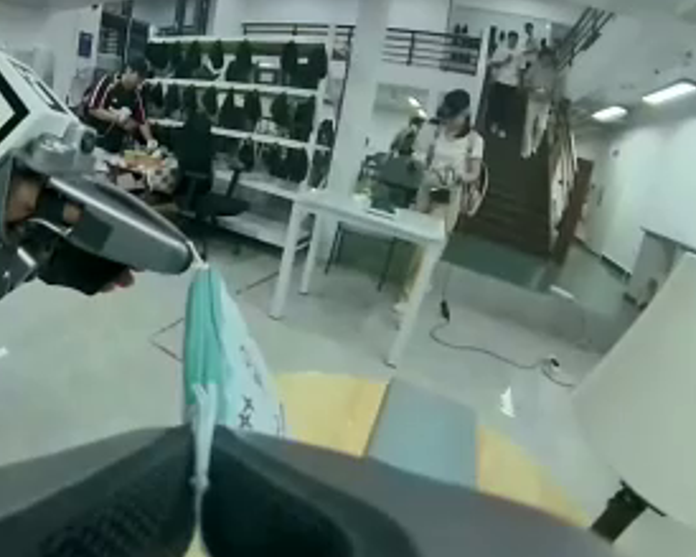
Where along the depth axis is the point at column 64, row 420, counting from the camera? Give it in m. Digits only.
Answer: 1.11
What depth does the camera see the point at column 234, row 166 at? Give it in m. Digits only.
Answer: 3.19
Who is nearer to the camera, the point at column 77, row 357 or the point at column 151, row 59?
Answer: point at column 77, row 357
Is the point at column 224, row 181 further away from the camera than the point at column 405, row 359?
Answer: Yes.
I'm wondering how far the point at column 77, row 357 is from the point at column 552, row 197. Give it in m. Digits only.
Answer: 5.48
